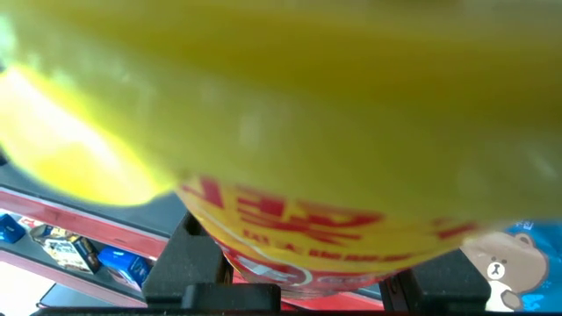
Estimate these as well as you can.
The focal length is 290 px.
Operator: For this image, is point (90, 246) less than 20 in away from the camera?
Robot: Nope.
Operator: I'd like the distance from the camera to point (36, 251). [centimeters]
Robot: 87.8 cm.
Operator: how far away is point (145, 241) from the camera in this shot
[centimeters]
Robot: 43.6 cm.
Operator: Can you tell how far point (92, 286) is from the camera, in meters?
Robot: 0.809 m.
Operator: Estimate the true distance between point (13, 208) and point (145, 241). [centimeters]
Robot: 29.6 cm.
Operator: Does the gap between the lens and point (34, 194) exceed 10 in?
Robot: Yep.
